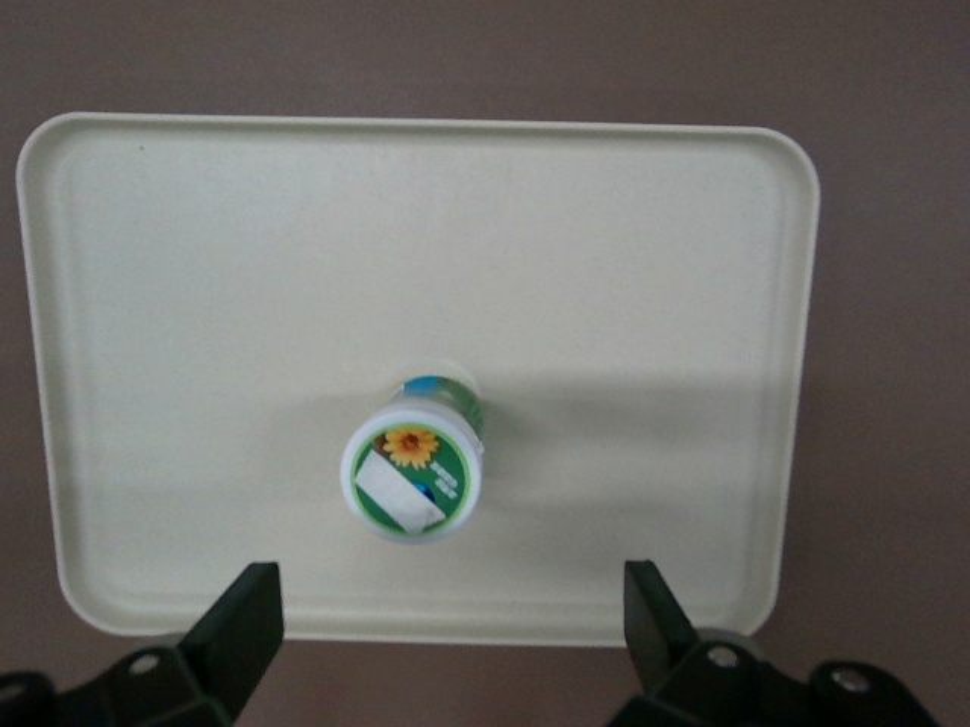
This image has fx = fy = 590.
the cream tray observed depth: 29.4 cm
the cream tray physical width: 27.6 cm
the cream tray overall length: 39.1 cm
the green gum z-depth: 22.0 cm
